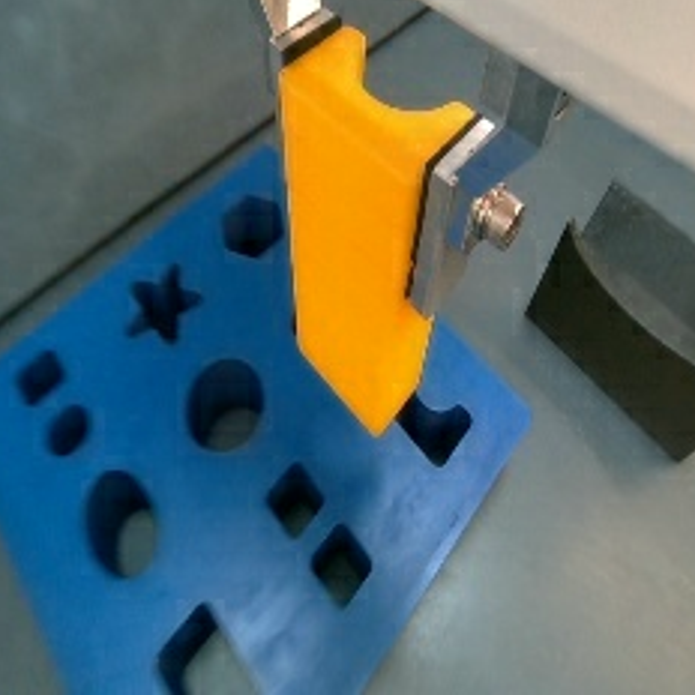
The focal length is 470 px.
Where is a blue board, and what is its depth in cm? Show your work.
Position in the image: (310, 543)
Endpoints: (61, 311), (392, 642)
Size in pixels = sqrt((392 - 61)^2 + (642 - 311)^2) = 468 px
Physical size ≈ 22.6 cm
Depth = focal length * physical size / size in pixels = 470 * 22.6 / 468 = 22.7 cm
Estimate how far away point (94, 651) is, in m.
0.201
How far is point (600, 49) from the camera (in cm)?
6.3
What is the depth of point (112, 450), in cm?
23.9
